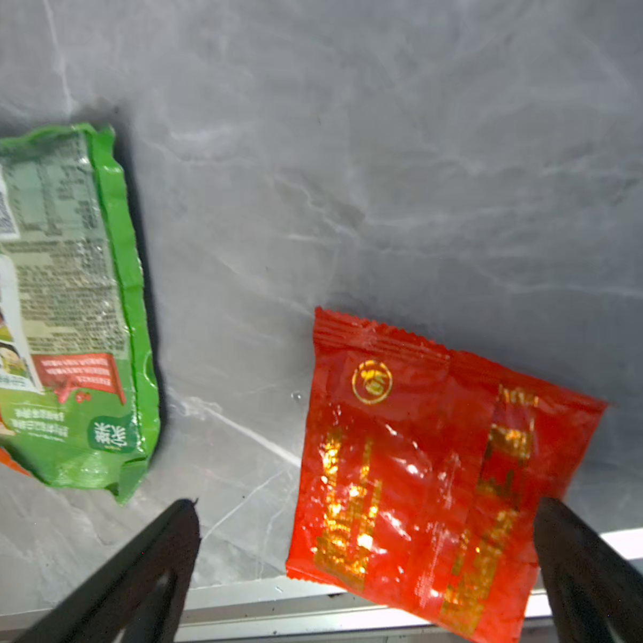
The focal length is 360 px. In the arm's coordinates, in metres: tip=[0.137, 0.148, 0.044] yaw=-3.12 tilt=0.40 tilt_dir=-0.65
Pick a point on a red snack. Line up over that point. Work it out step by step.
Red snack: at (442, 440)
Where the gripper would land: (377, 477)
Error right in the picture ≈ 0.018 m
Error up in the picture ≈ 0.013 m
Picture right, in the arm's axes = (cos(yaw), sin(yaw)) = (cos(-3.12), sin(-3.12)) = (-1.000, -0.022)
Picture up, in the arm's axes = (-sin(yaw), cos(yaw)) = (0.022, -1.000)
Move = error right · picture right + error up · picture up = 0.018 · (-1.000, -0.022) + 0.013 · (0.022, -1.000) = (-0.018, -0.013) m
Target = tip + move = (0.137, 0.148) + (-0.018, -0.013) = (0.119, 0.135) m
Distance to move = √((-0.018)² + (-0.013)²) = 0.022 m
Already lined up (within 0.02 m)? 0.022 ≥ 0.02, so no
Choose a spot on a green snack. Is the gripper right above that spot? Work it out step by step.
Green snack: at (17, 206)
Where the gripper would land: (377, 477)
Error right in the picture ≈ -0.142 m
Error up in the picture ≈ 0.076 m
Picture right, in the arm's axes = (cos(yaw), sin(yaw)) = (cos(-3.12), sin(-3.12)) = (-1.000, -0.022)
Picture up, in the arm's axes = (-sin(yaw), cos(yaw)) = (0.022, -1.000)
Move = error right · picture right + error up · picture up = -0.142 · (-1.000, -0.022) + 0.076 · (0.022, -1.000) = (0.144, -0.073) m
Target = tip + move = (0.137, 0.148) + (0.144, -0.073) = (0.281, 0.075) m
Distance to move = √(0.144² + (-0.073)²) = 0.161 m
Lined up (within 0.02 m)? 0.161 ≥ 0.02, so no
